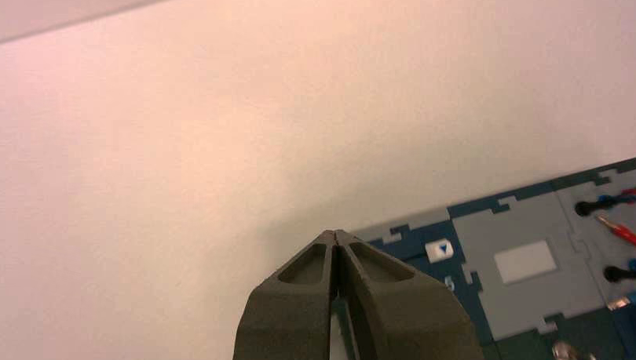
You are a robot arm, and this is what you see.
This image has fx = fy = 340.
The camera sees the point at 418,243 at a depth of 28.2 cm.
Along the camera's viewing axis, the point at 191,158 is 38.3 cm out.
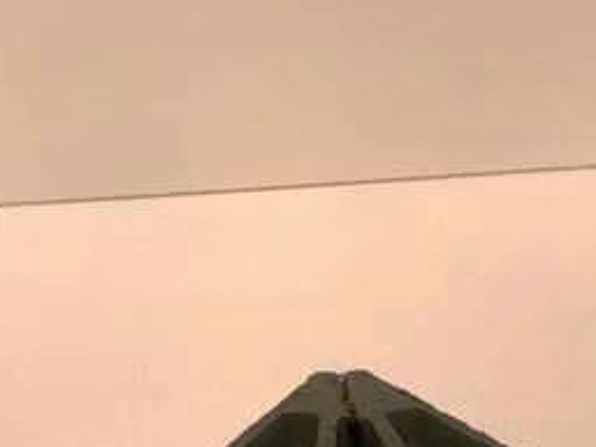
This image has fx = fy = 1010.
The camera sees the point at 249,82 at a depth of 63.1 cm.
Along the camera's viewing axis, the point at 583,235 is 66.5 cm out.
